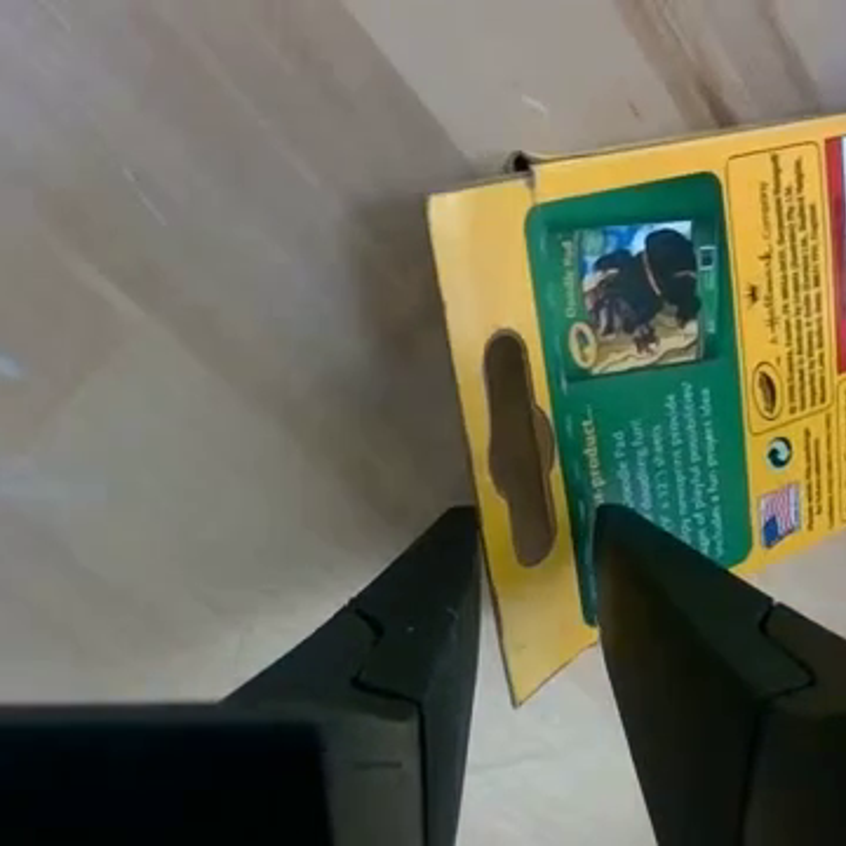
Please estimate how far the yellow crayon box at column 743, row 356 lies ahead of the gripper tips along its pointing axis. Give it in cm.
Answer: 1.2 cm.
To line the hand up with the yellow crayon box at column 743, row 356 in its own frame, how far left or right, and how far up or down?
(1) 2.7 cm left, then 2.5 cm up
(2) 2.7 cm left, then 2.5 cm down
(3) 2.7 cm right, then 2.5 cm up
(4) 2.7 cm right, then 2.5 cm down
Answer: 3
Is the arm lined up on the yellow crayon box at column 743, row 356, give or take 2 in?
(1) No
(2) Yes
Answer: 2
